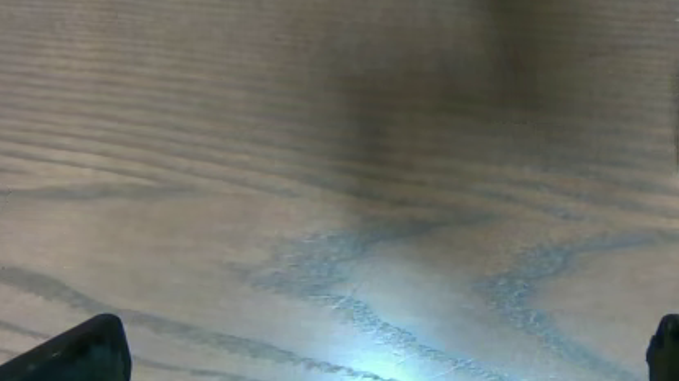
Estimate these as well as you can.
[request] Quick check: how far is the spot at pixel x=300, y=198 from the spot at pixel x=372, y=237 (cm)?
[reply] Around 4.0 cm.
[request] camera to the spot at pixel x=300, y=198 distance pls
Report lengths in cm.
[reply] Around 25.9 cm.
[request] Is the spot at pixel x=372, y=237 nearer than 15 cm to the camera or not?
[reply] No.
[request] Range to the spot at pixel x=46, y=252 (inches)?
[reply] Around 11.2 in.
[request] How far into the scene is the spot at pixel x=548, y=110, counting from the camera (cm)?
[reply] Around 23.9 cm.
